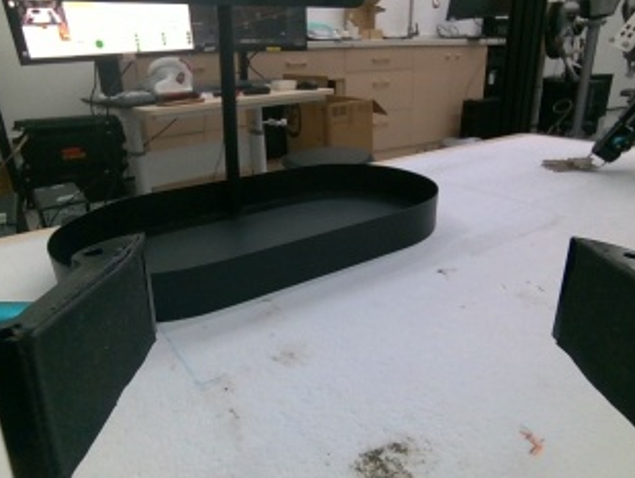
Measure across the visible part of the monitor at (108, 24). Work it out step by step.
Actual span ≈ 58.2 cm
Endpoints: (9, 24), (189, 24)
Apparent span = 189 − 9 = 180 px
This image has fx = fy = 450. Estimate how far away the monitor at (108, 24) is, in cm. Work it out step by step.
Distance from the camera = focal length × actual span / apparent span = 450 × 58.2 / 180 = 145.5 cm
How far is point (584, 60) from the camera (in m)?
3.048
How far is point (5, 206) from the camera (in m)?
1.439
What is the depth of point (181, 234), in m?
0.364
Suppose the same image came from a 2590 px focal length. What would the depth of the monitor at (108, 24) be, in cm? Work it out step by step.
Distance from the camera = focal length × actual span / apparent span = 2590 × 58.2 / 180 = 837.4 cm
